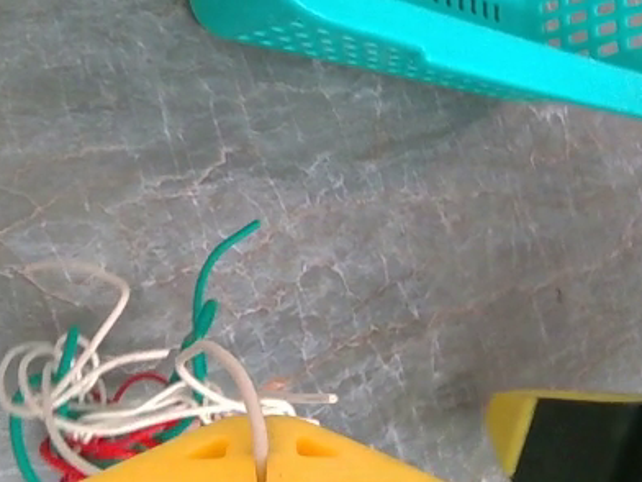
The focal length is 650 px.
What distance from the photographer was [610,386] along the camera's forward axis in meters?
0.384

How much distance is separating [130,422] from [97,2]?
0.153m

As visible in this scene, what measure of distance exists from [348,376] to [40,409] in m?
0.129

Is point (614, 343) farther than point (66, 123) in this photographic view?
Yes

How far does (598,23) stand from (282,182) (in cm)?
18.4

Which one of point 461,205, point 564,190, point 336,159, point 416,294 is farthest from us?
point 564,190

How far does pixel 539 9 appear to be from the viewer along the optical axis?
1.152ft

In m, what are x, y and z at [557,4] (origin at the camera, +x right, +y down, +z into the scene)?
(0.123, -0.124, 0.345)

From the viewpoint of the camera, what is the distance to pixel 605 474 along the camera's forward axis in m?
0.245

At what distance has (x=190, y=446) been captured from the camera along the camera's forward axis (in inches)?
3.19

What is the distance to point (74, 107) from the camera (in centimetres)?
22.2

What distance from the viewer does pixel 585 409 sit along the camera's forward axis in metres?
0.252

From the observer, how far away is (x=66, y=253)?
21.8 cm

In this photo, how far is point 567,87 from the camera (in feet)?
0.687

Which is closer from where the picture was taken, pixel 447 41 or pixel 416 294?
pixel 447 41

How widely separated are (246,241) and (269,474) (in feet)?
0.614

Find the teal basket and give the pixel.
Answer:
(392,46)

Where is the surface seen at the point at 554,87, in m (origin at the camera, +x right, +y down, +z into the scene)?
(0.072, -0.048, 0.206)
